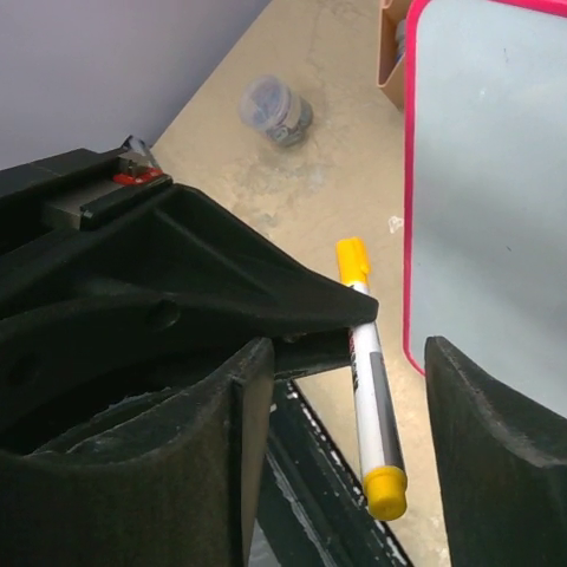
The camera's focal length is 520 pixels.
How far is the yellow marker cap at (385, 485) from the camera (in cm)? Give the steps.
Actual size ≈ 1.2 cm
Endpoints: (385, 466), (385, 520)
Apparent size = 520 − 466 = 54 px
Distance = focal length × actual size ÷ apparent size = 520 × 1.2 ÷ 54 = 11.6 cm
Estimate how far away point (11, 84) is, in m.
0.55
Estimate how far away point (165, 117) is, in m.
0.69
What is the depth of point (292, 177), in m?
0.56
